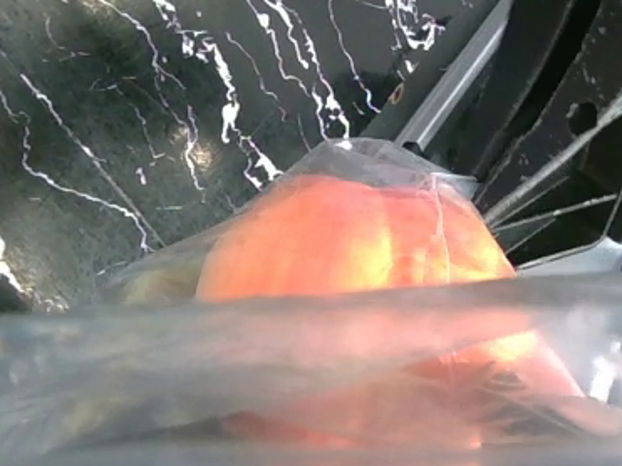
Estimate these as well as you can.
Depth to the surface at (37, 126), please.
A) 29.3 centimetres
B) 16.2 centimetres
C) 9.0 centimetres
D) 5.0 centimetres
A

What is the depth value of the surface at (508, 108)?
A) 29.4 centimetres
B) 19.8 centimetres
B

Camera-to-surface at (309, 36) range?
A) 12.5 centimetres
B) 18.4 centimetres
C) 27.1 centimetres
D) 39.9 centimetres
D

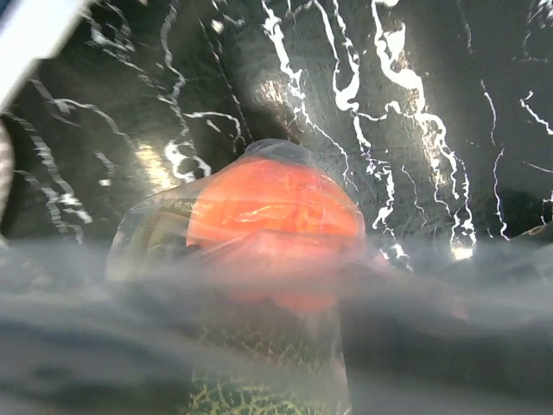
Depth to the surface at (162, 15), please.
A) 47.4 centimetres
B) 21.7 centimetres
B

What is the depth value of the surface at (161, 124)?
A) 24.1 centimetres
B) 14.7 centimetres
A

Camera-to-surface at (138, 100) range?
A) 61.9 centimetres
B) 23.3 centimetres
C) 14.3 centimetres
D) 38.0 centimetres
B

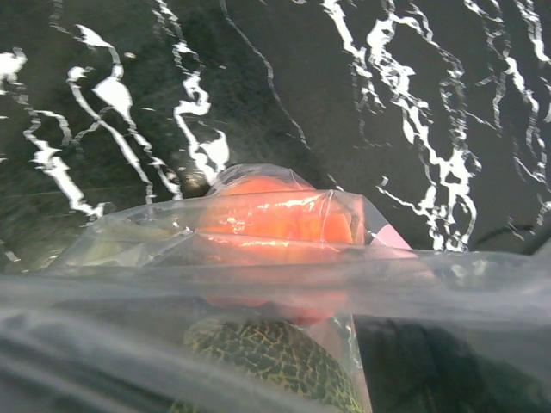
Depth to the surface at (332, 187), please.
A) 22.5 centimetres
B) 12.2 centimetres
A

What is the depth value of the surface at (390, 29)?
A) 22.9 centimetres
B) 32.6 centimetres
A

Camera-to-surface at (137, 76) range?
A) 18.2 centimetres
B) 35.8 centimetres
A

